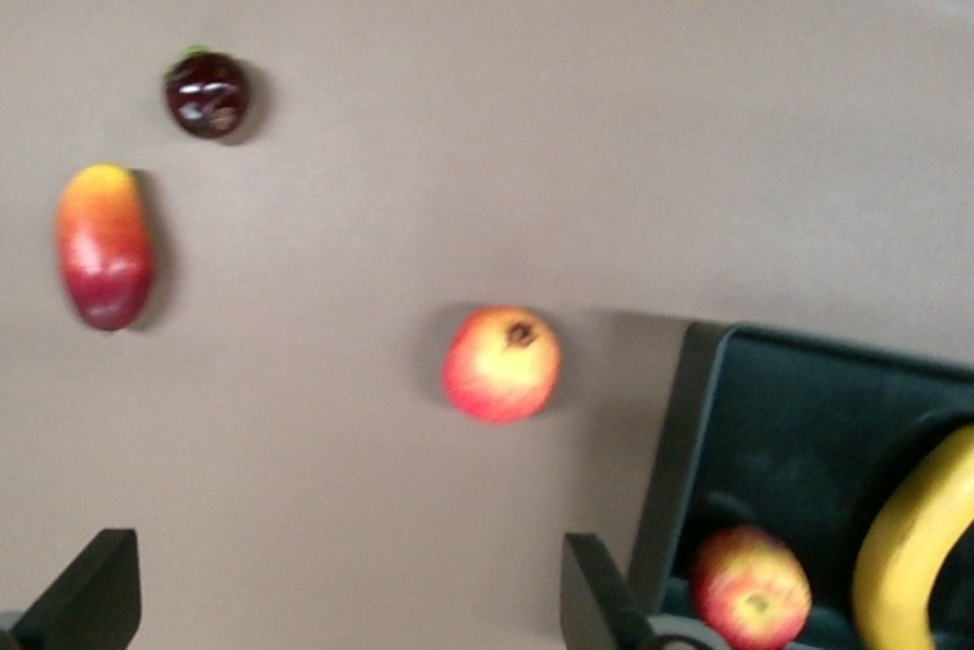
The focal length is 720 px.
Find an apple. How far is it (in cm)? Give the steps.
Pixel: (502, 365)
Opposite edges: (475, 417), (528, 311)
Apparent size = sqrt((528 - 475)^2 + (417 - 311)^2) = 119 px
Actual size ≈ 7.7 cm
Distance from the camera = focal length * actual size / apparent size = 720 * 7.7 / 119 = 46.6 cm
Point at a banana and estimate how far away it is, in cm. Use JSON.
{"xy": [934, 504], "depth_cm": 45.8}
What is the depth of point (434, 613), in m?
0.549
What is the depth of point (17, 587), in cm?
59.6
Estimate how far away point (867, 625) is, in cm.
47.8
